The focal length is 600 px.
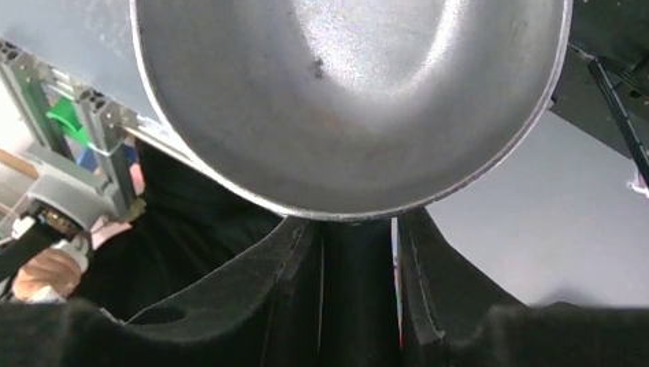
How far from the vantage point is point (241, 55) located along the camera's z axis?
0.13 metres

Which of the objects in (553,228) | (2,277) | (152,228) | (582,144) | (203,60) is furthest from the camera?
(152,228)

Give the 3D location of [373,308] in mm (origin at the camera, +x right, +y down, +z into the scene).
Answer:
(9, 23, 112)

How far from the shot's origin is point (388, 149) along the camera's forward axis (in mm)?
133

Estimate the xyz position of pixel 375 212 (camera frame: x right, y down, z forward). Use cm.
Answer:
(1.0, 0.5, 11.5)

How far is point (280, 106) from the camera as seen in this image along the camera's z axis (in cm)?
13.6

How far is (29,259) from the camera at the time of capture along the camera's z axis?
0.94 meters

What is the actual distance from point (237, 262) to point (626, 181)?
0.38 meters

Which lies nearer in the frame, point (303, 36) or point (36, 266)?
point (303, 36)

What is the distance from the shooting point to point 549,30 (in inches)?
4.15

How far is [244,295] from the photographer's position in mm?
84

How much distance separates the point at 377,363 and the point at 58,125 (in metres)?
0.90

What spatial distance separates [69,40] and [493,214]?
47.5cm

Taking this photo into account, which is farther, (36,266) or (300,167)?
(36,266)

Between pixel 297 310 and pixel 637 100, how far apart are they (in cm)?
31.5

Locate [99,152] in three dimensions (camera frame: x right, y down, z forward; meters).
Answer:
(-0.303, -0.044, 0.840)

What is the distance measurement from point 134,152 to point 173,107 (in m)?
0.91

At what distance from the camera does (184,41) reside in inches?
4.86

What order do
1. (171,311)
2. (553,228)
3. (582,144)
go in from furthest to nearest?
1. (553,228)
2. (582,144)
3. (171,311)

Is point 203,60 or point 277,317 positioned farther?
point 203,60

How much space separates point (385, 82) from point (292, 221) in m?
0.04

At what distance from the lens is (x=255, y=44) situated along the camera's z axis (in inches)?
5.34

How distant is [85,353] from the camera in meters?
0.04
